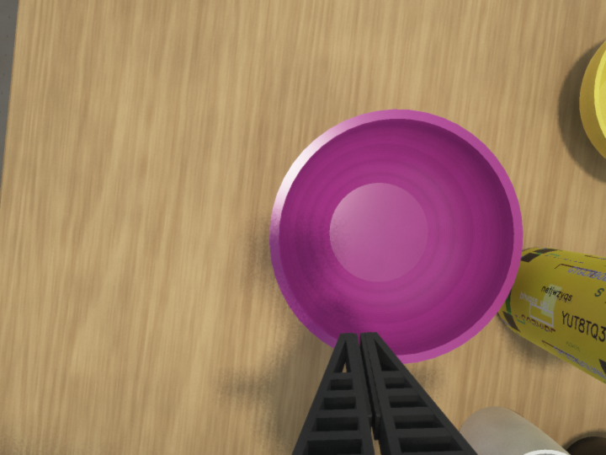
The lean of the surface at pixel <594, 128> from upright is 4°.
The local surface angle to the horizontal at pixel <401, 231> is 0°.
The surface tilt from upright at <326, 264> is 57°.
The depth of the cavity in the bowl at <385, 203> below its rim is 4.5cm.
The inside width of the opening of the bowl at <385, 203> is 11.1cm.
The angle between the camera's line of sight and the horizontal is 87°.
